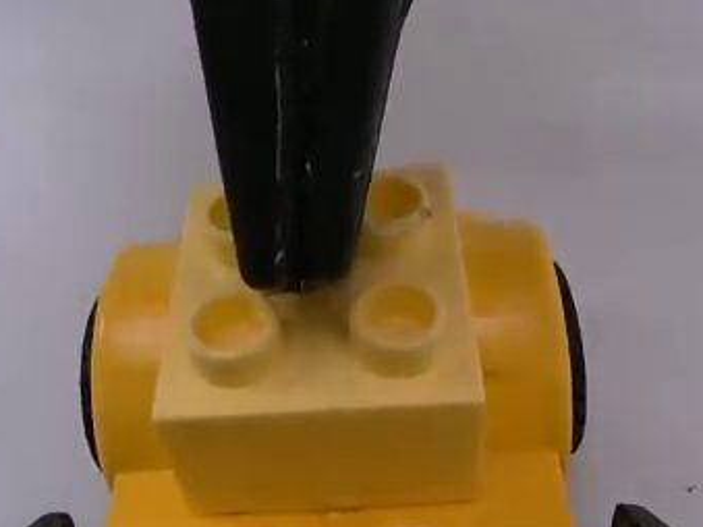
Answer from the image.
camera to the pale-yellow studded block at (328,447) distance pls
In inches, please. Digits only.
3.4

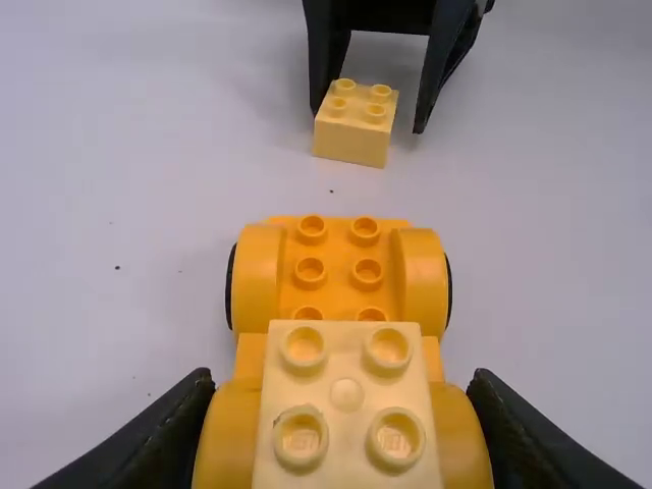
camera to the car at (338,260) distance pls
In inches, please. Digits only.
4.6

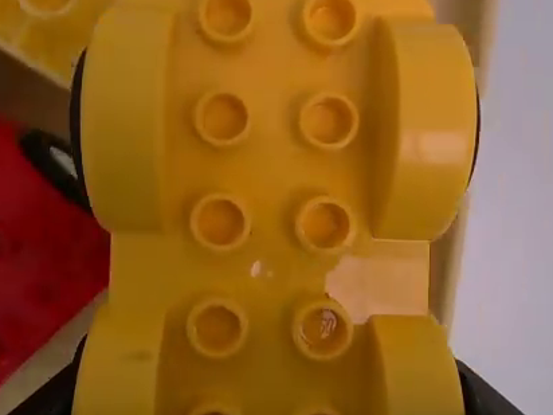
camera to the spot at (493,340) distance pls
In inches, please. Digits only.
6.1

